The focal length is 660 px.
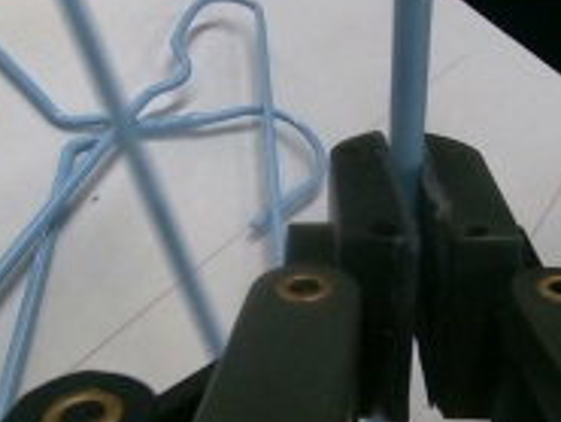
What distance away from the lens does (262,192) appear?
0.880 feet

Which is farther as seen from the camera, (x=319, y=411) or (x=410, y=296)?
(x=410, y=296)

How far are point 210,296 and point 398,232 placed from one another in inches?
5.82

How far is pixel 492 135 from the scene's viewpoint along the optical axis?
0.350 m

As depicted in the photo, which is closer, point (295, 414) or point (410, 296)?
point (295, 414)

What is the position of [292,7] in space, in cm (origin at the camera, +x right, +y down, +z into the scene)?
(0.8, -10.9, 36.1)

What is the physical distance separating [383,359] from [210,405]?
0.116 ft

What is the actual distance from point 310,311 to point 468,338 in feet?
0.081

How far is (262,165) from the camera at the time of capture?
278 millimetres

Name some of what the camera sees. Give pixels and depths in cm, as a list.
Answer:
- hook (216,28): 32.7 cm

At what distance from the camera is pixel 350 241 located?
87mm

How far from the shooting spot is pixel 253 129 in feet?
0.955

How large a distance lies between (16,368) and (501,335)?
0.152 m

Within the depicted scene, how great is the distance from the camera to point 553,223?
320mm

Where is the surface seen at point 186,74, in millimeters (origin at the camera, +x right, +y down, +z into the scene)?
(-37, -55, 279)

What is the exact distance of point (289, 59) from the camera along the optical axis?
331mm

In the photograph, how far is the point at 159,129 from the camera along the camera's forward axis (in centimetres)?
26.8

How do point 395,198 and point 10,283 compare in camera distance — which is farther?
point 10,283
